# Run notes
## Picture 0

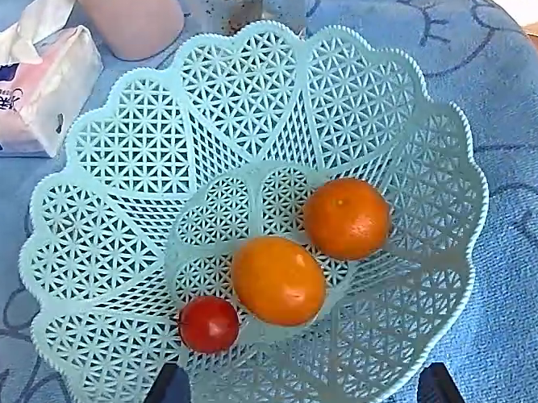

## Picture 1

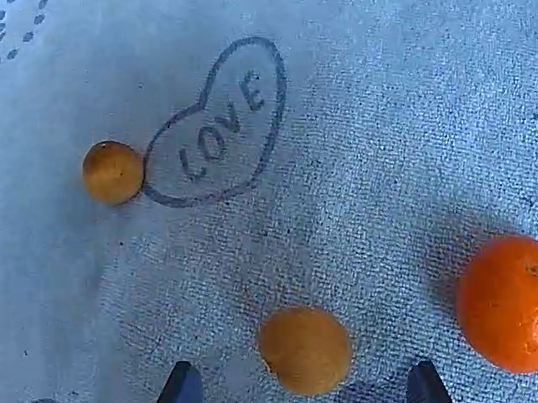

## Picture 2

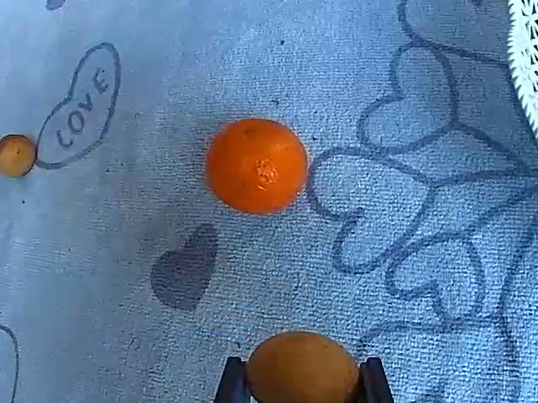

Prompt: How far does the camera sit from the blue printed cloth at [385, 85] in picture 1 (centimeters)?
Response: 18.1

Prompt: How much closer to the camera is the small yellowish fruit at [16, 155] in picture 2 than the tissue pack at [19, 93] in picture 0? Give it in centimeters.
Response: 3.9

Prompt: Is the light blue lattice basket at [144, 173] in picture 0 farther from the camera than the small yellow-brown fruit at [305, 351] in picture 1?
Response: Yes.

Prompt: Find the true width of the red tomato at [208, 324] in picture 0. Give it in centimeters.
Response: 2.8

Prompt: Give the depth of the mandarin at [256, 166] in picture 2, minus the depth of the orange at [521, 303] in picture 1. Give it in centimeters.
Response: 5.9

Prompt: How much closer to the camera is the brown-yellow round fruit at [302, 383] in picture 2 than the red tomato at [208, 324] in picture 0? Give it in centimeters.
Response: 11.5

